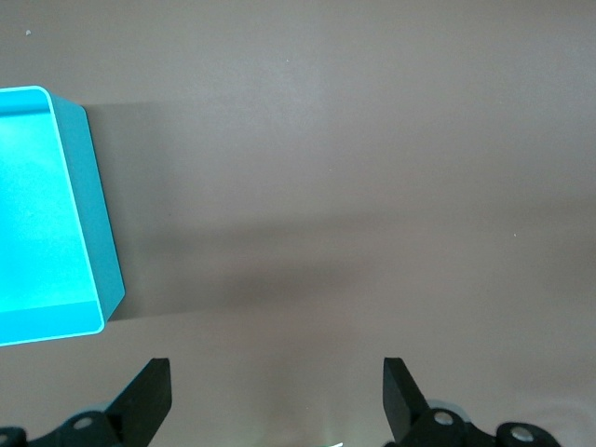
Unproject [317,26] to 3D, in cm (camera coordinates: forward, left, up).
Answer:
(51.5, -2.3, 28.9)

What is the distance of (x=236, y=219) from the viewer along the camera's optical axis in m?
0.569

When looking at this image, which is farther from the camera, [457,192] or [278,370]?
[278,370]

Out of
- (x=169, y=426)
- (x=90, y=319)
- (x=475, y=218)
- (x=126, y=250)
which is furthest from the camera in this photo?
(x=169, y=426)

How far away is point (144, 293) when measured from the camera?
22.98 inches

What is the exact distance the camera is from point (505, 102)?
0.563 meters

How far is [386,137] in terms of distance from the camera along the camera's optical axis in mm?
560

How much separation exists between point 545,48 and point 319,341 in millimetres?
590

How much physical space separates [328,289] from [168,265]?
0.867 ft

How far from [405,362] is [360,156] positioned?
382mm

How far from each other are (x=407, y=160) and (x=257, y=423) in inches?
21.06

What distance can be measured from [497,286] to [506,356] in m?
0.146

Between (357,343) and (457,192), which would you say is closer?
(457,192)

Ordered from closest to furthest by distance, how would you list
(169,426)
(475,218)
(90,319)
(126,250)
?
(90,319) < (126,250) < (475,218) < (169,426)

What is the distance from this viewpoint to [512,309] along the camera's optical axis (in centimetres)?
65.1

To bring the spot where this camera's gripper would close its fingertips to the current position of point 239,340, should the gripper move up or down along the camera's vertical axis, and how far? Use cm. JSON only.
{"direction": "down", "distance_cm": 13.1}

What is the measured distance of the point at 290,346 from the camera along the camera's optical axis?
0.629 m

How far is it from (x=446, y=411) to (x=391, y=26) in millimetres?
551

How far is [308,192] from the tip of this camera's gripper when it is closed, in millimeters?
422

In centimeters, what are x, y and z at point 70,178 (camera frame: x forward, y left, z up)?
(43.0, 27.7, 5.9)

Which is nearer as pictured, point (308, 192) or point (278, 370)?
point (308, 192)

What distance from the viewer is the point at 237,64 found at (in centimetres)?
51.7

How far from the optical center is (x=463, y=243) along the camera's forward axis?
0.612m

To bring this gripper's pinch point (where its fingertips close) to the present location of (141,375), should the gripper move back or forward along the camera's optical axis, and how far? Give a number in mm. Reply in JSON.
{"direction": "back", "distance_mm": 32}

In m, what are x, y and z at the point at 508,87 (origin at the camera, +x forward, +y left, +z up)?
(0.558, -0.324, 0.219)

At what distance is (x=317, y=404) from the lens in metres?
0.661

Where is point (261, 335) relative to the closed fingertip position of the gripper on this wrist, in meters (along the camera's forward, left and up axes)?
(0.455, 0.058, -0.123)
